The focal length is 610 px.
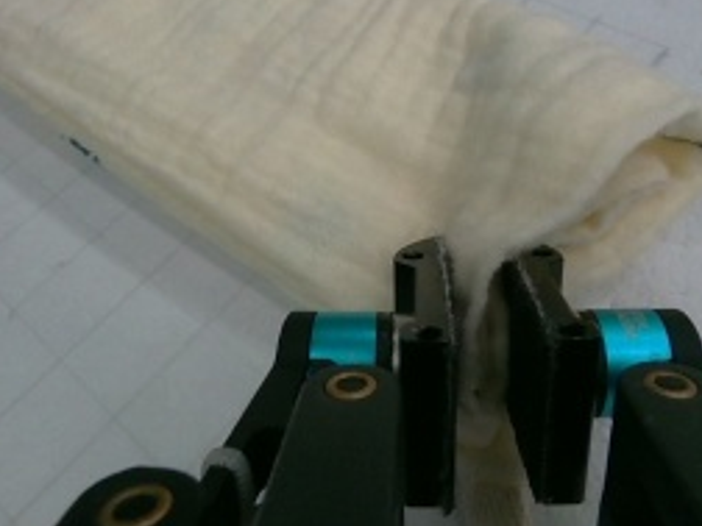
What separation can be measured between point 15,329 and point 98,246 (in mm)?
24

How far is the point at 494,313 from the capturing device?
89 mm

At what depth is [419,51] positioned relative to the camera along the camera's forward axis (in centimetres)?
11.7

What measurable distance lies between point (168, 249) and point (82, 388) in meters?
0.03

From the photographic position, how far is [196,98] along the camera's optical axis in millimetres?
127

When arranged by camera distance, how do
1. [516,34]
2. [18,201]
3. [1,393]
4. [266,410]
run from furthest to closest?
[18,201] > [1,393] > [516,34] > [266,410]

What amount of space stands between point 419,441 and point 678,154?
67 millimetres

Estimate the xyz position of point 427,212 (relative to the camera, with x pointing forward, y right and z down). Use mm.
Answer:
(99, 13, -8)

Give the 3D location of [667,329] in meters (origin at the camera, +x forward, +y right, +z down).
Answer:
(0.073, 0.040, 0.009)

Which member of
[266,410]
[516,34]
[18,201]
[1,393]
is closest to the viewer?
[266,410]

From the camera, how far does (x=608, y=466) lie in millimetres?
69

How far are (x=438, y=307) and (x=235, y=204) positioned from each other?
0.05m

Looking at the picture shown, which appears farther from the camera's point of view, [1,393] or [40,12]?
[40,12]

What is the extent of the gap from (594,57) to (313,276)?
0.06 meters

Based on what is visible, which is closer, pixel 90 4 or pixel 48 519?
pixel 48 519

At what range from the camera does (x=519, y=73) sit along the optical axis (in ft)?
0.32

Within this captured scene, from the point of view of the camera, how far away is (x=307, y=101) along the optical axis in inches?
4.65

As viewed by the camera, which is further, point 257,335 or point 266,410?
point 257,335

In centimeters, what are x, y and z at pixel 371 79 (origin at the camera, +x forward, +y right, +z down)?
(11.7, 0.4, -3.5)

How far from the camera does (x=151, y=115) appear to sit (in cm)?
12.8

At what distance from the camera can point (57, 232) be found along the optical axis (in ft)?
0.49

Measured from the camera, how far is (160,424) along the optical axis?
0.12 m

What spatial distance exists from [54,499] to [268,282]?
5.5 cm
